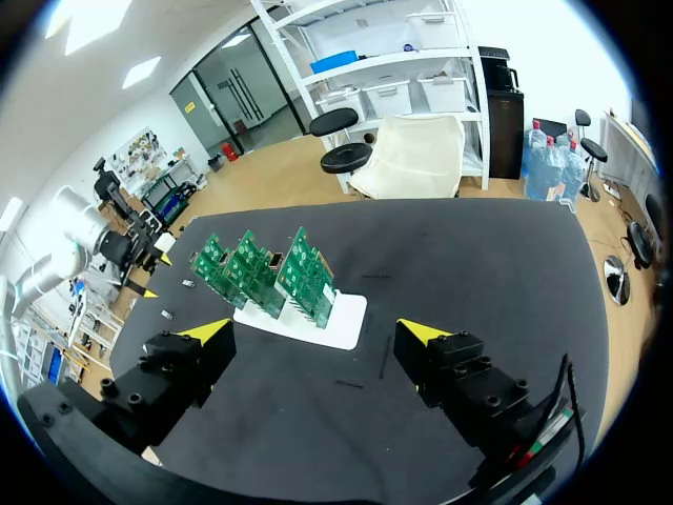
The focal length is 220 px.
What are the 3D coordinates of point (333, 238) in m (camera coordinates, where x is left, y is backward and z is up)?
(-0.021, -0.412, 0.013)

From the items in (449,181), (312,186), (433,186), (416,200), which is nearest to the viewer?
(416,200)

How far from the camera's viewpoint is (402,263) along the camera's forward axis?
31.9 cm

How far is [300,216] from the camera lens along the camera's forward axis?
0.501m

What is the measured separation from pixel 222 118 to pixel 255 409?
175.41 inches

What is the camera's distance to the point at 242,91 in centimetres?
291.9

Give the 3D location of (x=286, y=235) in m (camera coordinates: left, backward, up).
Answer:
(0.078, -0.474, 0.022)

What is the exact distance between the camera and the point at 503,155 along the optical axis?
1.085 meters

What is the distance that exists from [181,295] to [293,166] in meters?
2.418

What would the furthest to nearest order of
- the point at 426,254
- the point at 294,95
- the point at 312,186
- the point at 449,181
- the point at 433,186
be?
1. the point at 294,95
2. the point at 312,186
3. the point at 433,186
4. the point at 449,181
5. the point at 426,254

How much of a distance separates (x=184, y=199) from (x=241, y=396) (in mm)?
4036

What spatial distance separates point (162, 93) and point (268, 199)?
3.876 metres

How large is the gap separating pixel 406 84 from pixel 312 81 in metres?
0.566

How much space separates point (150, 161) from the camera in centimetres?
301.3

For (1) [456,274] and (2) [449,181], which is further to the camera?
(2) [449,181]

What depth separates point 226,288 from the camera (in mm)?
307

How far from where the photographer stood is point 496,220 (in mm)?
287

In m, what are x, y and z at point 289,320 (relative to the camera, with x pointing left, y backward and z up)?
(0.049, -0.317, -0.112)

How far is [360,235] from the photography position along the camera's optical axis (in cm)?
39.3

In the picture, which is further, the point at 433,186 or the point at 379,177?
the point at 379,177

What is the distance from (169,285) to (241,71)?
374.3 cm

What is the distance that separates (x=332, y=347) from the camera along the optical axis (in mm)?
272
